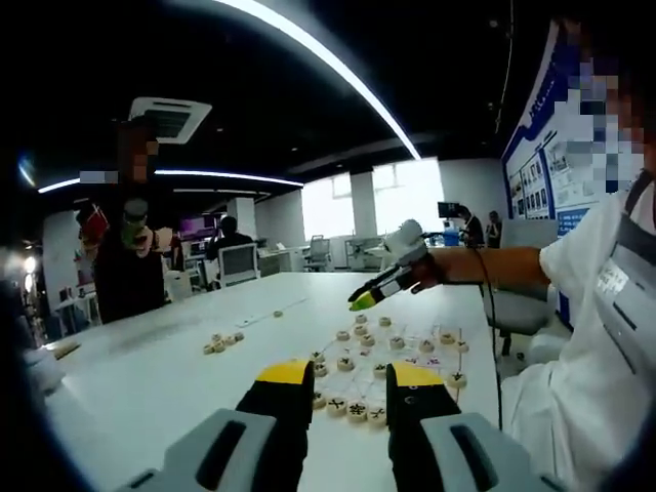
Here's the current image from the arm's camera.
Give me the range from the camera to the surface at 375,89. (in m) Answer: About 2.1 m.
hey which is further back, the surface at 460,167 or the surface at 318,86 Answer: The surface at 460,167.
Is the surface at 263,336 farther from the camera than the surface at 484,211? Write 1 for yes and 0 for no. Answer: 0
Can you tell me which is farther away, the surface at 313,352 or the surface at 452,238? Answer: The surface at 452,238.
